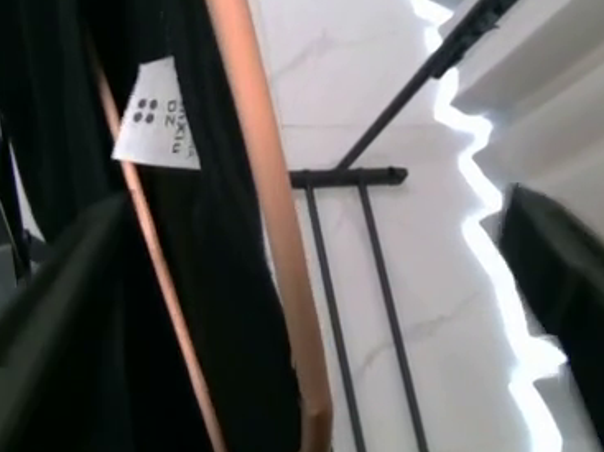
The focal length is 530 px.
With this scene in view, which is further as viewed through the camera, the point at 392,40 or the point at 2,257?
the point at 392,40

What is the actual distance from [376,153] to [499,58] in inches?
14.81

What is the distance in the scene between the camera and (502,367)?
1.23m

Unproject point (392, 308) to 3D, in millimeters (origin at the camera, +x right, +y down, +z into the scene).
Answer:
(205, 185, 1231)

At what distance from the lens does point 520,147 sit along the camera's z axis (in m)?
1.30

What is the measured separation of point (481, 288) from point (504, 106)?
46.8 cm

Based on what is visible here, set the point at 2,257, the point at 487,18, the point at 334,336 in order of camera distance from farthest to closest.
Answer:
1. the point at 334,336
2. the point at 487,18
3. the point at 2,257

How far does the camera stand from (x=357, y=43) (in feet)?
4.65

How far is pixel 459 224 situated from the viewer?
133.0 centimetres

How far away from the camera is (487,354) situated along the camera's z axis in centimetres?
123.7

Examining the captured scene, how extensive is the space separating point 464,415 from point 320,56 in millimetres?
922

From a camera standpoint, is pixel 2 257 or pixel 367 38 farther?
pixel 367 38

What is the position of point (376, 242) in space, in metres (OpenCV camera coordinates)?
(0.174, 0.038, 1.276)

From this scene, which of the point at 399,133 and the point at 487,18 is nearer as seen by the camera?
the point at 487,18

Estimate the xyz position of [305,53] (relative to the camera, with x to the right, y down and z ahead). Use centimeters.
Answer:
(0.9, -44.4, 136.8)

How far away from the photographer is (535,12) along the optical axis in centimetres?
121.6

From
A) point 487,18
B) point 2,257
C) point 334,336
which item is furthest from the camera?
point 334,336

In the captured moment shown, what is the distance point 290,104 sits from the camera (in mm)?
1311

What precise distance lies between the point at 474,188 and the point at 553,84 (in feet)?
0.98

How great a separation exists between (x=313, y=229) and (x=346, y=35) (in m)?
0.55

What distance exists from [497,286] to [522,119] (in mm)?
405

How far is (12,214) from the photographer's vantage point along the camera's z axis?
0.34 m

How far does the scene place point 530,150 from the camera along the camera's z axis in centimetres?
127.6
